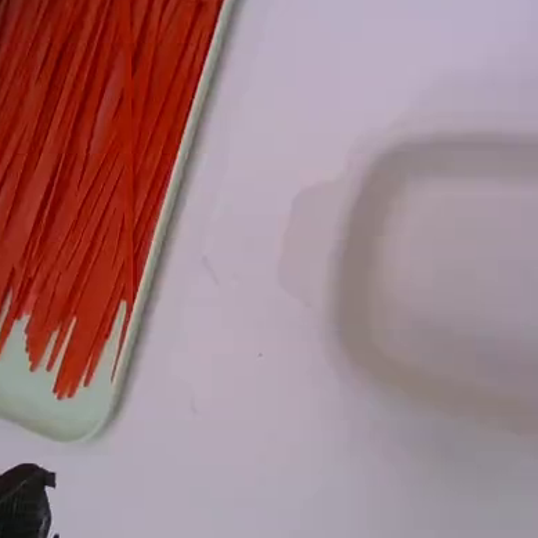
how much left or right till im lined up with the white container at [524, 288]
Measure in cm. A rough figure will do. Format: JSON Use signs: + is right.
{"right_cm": 11}
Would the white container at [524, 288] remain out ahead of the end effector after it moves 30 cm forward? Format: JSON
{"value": false}
